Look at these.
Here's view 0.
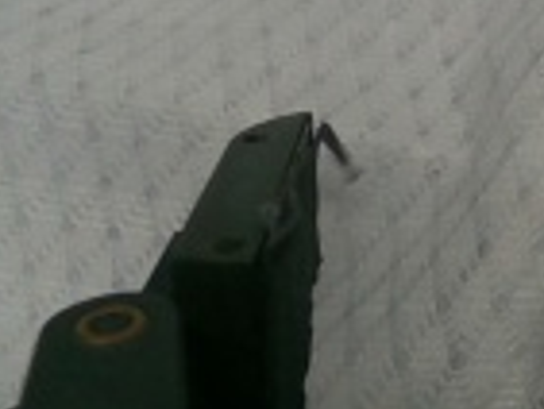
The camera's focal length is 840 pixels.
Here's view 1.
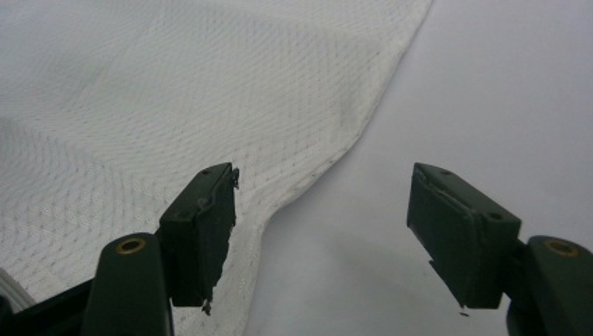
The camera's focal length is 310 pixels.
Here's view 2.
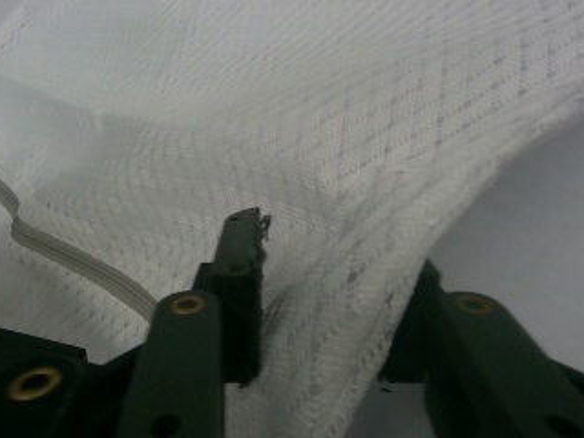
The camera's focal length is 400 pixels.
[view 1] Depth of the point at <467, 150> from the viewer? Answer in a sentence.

I'd say 6.6 in.

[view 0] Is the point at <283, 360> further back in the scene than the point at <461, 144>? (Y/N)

N

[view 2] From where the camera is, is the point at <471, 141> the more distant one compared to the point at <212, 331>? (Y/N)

Y

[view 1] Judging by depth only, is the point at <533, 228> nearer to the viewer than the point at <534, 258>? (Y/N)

N

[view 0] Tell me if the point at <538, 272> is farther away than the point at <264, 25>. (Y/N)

N

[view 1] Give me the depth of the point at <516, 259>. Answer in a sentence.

The depth is 2.6 in.

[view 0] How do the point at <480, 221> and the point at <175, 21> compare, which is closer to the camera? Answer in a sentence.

The point at <480, 221> is closer.

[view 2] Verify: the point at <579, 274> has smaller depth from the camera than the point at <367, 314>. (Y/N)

N

